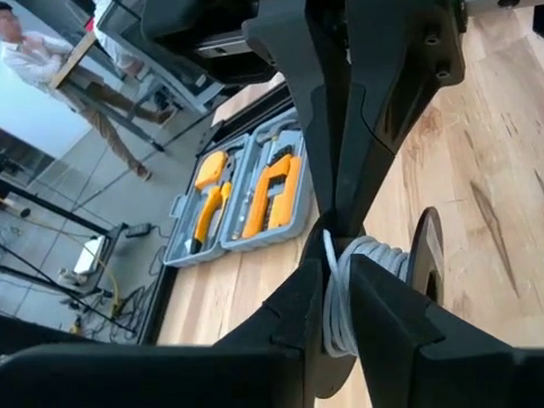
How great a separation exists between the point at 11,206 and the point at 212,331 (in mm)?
2572

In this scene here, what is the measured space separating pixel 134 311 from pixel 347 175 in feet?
7.886

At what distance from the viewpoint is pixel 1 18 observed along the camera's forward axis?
288.7cm

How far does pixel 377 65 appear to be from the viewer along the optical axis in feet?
0.365

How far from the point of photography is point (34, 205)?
270.8cm

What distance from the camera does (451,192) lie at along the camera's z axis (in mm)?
294

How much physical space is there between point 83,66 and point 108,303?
6.456 feet

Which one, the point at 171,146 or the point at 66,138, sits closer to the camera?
the point at 171,146

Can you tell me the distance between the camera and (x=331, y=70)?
0.425ft

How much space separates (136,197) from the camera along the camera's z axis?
3.352 metres

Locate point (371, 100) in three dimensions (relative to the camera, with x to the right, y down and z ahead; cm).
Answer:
(3.2, -3.3, 11.4)

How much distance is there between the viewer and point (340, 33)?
135 millimetres

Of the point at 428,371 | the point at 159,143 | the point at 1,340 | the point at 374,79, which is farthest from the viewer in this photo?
the point at 159,143

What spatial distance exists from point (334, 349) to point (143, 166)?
3.604 m

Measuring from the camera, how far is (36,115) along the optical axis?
14.267 feet

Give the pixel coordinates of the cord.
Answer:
(336, 297)

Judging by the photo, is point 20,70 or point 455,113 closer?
point 455,113

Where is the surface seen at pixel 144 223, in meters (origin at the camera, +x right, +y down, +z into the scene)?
(-0.952, 0.150, 2.865)
